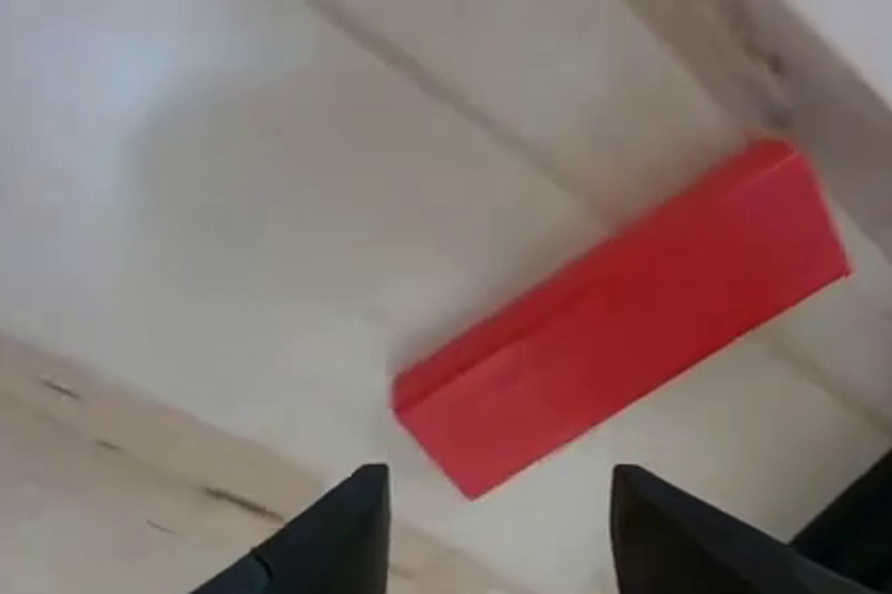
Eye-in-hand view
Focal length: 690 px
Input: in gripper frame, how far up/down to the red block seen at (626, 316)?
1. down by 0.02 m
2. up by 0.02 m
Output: 2. up by 0.02 m
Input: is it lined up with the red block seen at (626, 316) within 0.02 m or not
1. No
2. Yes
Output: 1. No
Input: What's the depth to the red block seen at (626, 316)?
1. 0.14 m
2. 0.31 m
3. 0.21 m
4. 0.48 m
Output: 1. 0.14 m
